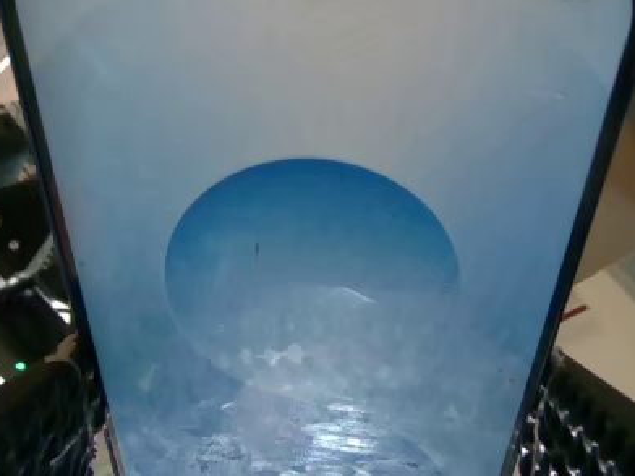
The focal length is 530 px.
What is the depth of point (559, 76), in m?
0.06
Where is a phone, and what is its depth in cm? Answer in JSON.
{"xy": [323, 94], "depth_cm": 6.5}
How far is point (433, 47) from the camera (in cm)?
6.2
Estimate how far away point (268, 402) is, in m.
0.09
